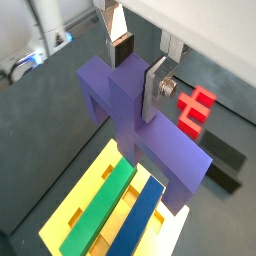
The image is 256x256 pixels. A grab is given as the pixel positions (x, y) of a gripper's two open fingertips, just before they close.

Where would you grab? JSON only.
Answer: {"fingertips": [[173, 104], [189, 117]]}

